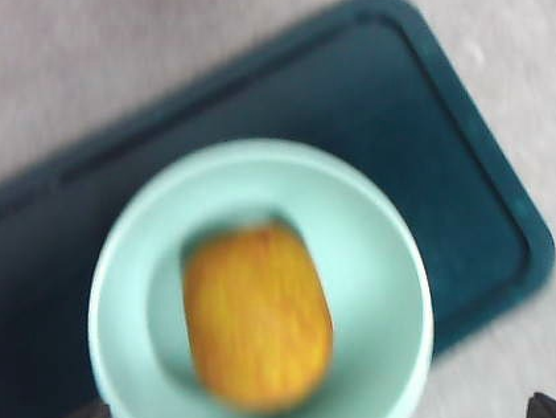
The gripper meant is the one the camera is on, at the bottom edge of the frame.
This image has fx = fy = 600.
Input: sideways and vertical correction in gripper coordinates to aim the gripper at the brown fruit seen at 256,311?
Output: 2.5 cm left; 2.2 cm down.
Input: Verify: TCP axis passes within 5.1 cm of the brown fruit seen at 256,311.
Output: Yes.
